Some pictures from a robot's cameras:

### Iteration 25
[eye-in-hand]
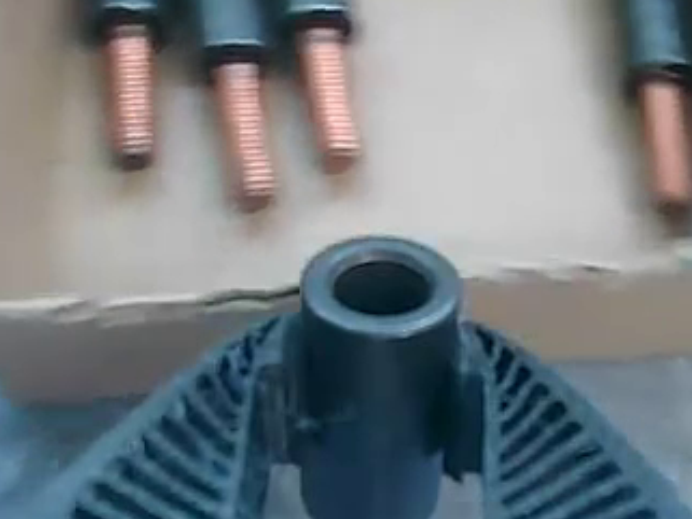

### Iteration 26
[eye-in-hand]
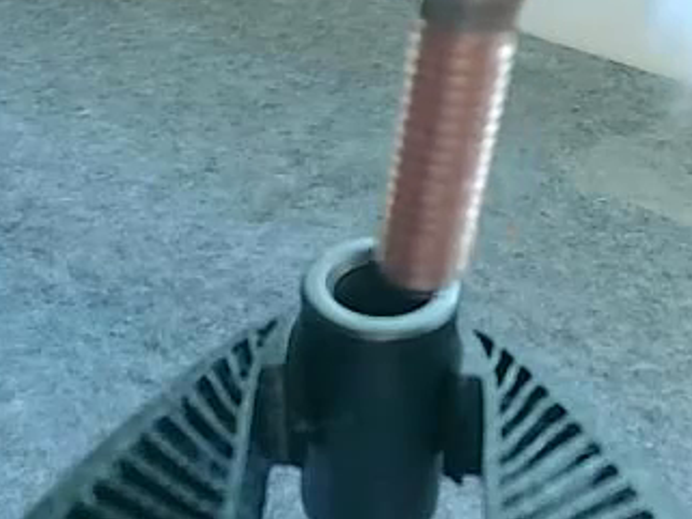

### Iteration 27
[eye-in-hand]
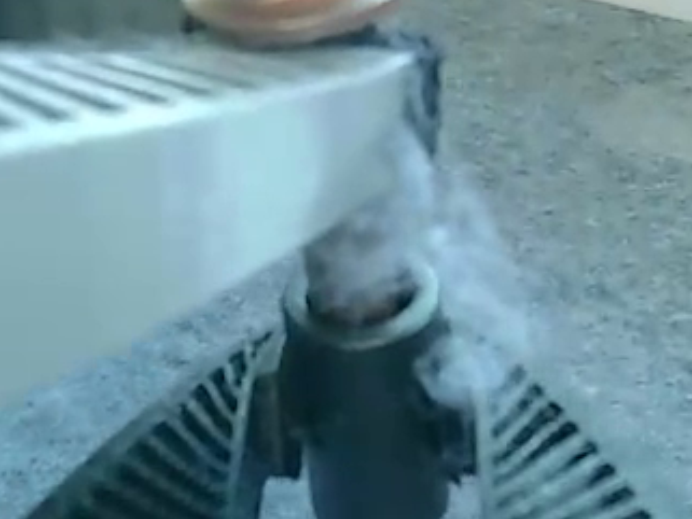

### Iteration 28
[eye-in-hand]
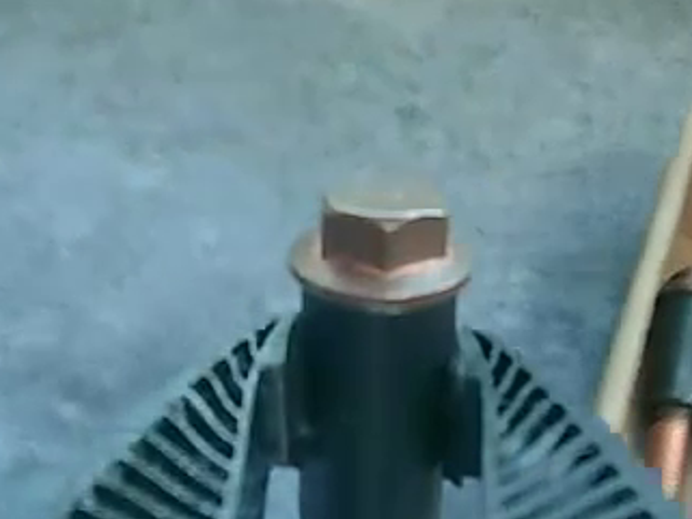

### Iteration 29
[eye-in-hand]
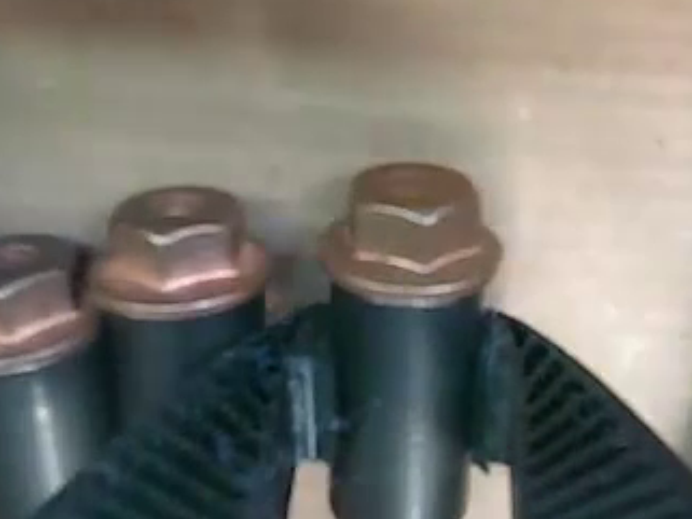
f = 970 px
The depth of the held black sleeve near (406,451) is 112mm.
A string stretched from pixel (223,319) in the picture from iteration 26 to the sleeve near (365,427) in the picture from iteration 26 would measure 225mm.
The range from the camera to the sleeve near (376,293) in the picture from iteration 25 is 124mm.
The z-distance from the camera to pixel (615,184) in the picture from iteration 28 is 320mm.
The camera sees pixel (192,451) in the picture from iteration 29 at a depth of 99mm.
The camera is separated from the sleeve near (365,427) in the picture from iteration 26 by 117mm.
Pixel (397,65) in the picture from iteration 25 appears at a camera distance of 216mm.
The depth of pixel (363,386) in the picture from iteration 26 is 113mm.
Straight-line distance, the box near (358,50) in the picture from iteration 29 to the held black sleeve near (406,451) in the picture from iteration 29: 46mm.
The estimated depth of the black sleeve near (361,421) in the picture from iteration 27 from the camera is 113mm.
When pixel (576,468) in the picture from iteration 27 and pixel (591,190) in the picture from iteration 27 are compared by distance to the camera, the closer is pixel (576,468) in the picture from iteration 27.
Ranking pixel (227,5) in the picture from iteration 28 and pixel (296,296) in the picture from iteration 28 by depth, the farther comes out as pixel (227,5) in the picture from iteration 28.
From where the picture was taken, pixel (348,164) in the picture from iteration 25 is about 199mm away.
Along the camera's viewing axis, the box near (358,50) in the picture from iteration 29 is 113mm out.
